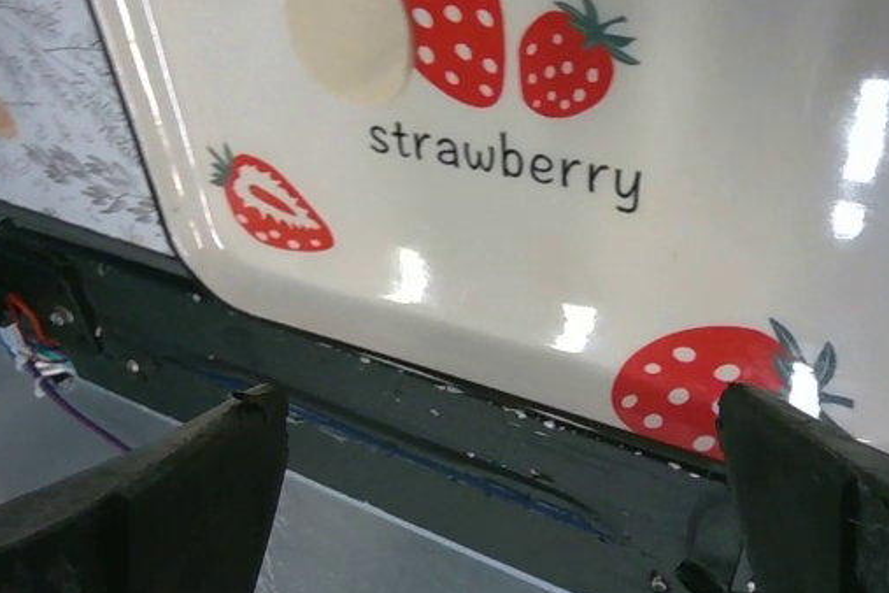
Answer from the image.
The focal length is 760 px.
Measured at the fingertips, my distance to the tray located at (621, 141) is 0.123 m.
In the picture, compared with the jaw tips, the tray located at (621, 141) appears higher.
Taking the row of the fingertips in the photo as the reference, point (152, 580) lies below it.
